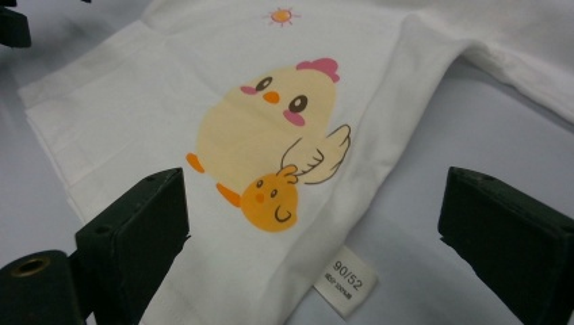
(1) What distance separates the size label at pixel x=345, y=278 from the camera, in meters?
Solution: 0.118 m
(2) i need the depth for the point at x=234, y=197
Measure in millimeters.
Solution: 150 mm
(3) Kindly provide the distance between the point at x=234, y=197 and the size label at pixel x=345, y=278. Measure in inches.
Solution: 2.6 in
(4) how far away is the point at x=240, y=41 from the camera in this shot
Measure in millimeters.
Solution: 222 mm
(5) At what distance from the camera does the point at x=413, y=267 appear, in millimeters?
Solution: 117 mm
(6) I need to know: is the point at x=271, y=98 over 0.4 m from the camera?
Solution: no
